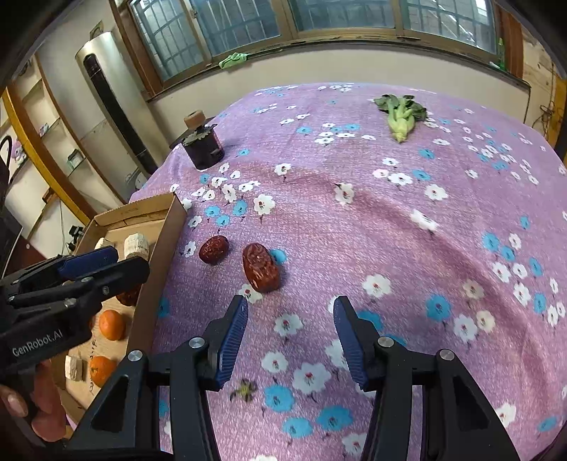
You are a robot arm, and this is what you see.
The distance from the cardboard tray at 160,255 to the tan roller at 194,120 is 21.5 cm.
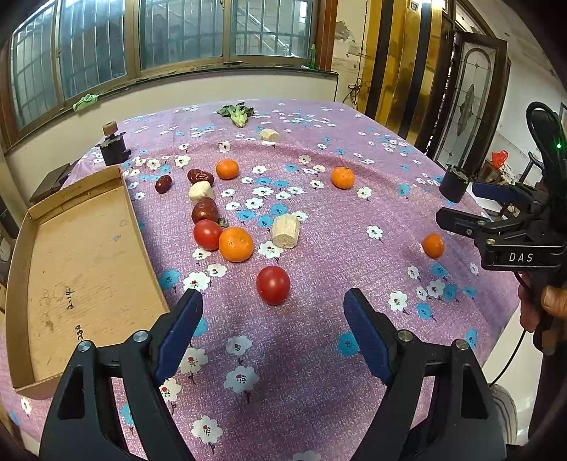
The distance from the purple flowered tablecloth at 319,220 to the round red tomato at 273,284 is 12.3 cm.
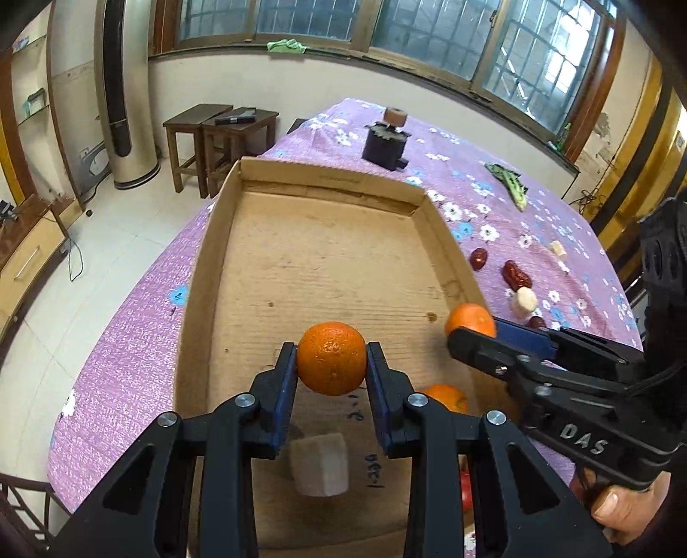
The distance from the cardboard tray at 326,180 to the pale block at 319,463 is 23.5 cm.
